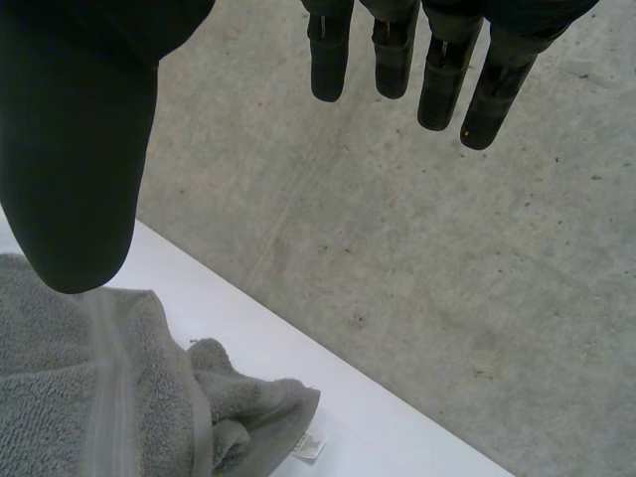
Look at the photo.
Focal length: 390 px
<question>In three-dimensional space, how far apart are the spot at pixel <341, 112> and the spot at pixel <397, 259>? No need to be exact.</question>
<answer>It's about 27 centimeters.</answer>
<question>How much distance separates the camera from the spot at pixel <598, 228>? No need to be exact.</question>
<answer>Its depth is about 55 centimeters.</answer>
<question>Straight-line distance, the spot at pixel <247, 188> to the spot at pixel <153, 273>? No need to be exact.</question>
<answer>Roughly 22 centimeters.</answer>
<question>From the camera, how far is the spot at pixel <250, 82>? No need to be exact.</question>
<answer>72 centimeters.</answer>
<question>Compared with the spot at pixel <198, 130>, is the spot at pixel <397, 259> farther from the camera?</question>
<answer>nope</answer>
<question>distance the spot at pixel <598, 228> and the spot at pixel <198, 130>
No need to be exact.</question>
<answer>Somewhere around 69 centimeters.</answer>
